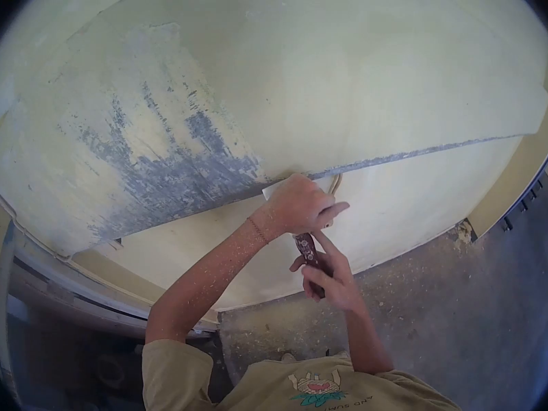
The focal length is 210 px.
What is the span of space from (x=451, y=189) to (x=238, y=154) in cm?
123.4

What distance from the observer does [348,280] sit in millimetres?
292

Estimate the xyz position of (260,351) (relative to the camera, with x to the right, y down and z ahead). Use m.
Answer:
(-0.095, 1.012, 1.210)

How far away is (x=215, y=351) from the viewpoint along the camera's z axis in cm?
127.8

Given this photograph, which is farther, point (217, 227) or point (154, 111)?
point (217, 227)

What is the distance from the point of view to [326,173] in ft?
1.139

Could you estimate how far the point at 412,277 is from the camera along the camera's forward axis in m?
1.324

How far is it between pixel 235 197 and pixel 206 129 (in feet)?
0.440

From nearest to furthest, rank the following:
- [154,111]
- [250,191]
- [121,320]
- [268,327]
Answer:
[154,111] → [250,191] → [121,320] → [268,327]

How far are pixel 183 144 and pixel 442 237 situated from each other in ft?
6.849

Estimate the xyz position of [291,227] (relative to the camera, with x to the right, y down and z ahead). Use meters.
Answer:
(0.025, 0.031, 0.295)

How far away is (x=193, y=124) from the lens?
0.220 m

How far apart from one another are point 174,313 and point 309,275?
20.7 cm

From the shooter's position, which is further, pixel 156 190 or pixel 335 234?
pixel 335 234

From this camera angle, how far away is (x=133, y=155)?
0.221m

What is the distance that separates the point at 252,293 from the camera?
1224mm

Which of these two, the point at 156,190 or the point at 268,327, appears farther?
the point at 268,327

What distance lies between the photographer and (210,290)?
0.273 meters

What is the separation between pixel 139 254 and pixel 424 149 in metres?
0.760

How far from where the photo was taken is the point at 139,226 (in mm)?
332

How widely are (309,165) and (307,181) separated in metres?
0.047

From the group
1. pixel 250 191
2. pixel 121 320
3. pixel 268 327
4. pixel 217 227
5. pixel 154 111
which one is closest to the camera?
pixel 154 111

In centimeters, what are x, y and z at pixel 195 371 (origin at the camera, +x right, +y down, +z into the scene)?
(-10.5, 21.8, 20.0)
